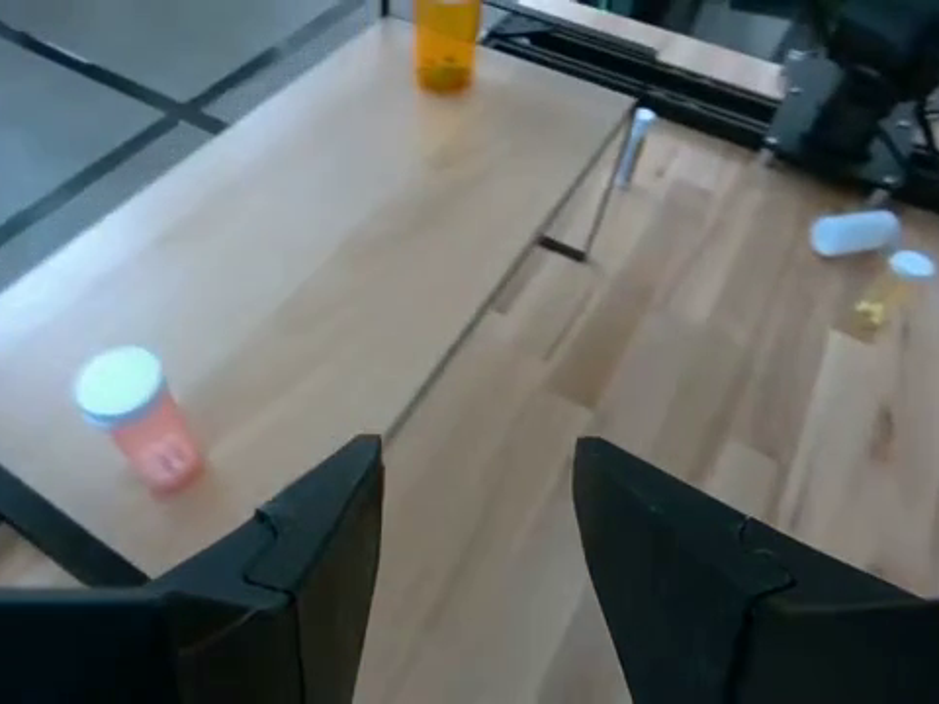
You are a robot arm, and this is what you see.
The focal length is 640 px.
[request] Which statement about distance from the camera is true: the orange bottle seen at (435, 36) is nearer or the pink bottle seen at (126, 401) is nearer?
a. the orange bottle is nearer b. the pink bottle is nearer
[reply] b. the pink bottle is nearer
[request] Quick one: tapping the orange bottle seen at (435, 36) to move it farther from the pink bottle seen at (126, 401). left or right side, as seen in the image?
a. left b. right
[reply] a. left
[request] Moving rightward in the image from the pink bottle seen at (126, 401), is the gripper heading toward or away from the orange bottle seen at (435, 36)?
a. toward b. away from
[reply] a. toward
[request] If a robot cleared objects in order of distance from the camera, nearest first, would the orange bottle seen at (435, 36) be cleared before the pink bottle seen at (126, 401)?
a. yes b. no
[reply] b. no
